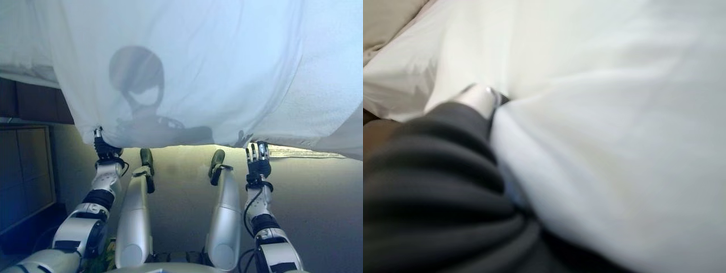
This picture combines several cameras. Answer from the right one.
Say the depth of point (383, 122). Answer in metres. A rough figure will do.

0.56

